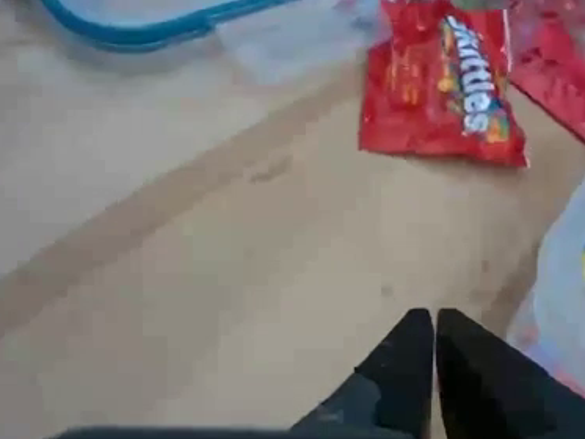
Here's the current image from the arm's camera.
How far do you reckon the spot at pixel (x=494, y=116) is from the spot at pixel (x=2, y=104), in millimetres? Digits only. 181
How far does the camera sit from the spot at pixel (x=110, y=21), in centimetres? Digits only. 21.2
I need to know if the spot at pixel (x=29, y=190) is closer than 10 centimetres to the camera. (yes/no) No.
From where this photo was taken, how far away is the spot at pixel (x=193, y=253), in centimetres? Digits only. 17.0
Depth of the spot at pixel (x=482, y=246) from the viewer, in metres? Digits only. 0.191
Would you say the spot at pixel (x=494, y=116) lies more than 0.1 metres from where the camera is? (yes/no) Yes.
